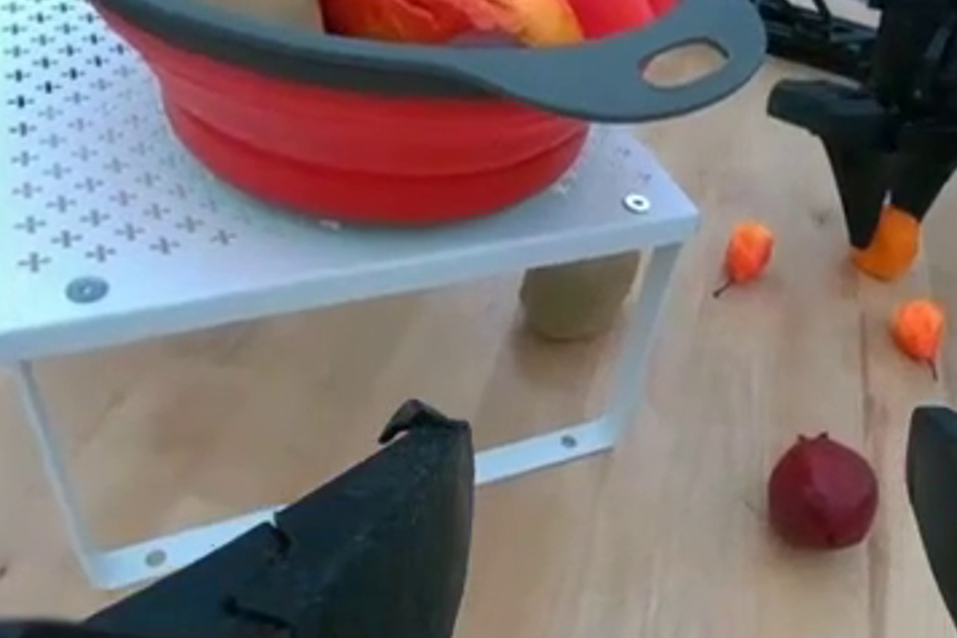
### Checking: how far is the dark red ball-shaped toy fruit located at (824,489) from my camera right now?
359 millimetres

### The dark red ball-shaped toy fruit located at (824,489) width?
44 millimetres

